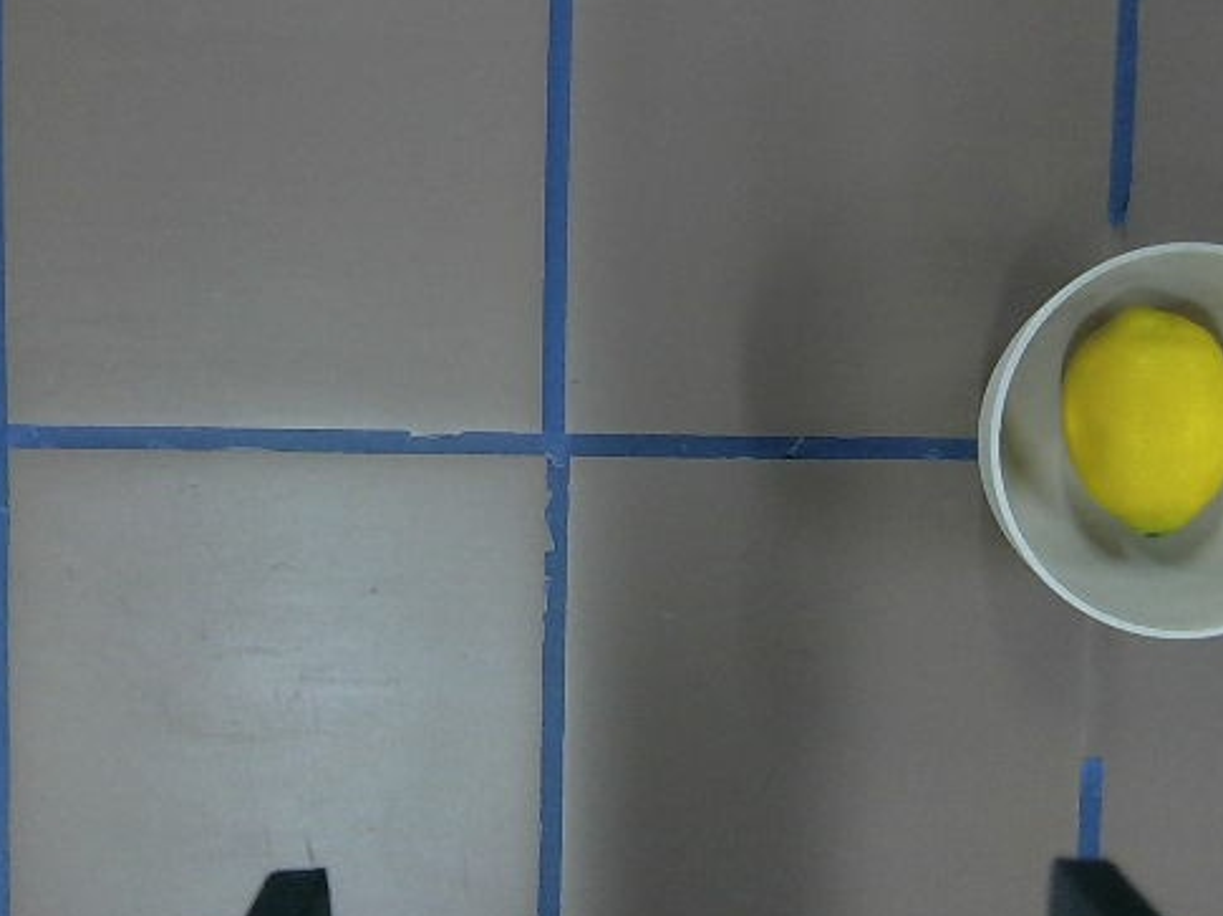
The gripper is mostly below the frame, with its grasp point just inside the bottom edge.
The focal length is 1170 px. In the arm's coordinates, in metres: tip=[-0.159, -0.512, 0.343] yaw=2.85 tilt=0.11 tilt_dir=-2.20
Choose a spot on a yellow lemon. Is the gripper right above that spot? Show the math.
Yellow lemon: at (1148, 389)
Spot straight below the gripper: (599, 594)
Error right in the picture: about 0.214 m
Error up in the picture: about 0.081 m
Picture right, in the arm's axes = (cos(yaw), sin(yaw)) = (cos(2.85), sin(2.85)) = (-0.958, 0.287)
Picture up, in the arm's axes = (-sin(yaw), cos(yaw)) = (-0.287, -0.958)
Move = error right * picture right + error up * picture up = 0.214 * (-0.958, 0.287) + 0.081 * (-0.287, -0.958) = (-0.228, -0.016) m
New position = tip + move = (-0.159, -0.512) + (-0.228, -0.016) = (-0.387, -0.528) m
Distance to move = sqrt((-0.228)^2 + (-0.016)^2) = 0.229 m
Lined up (within 0.02 m)? 0.229 >= 0.02, so no
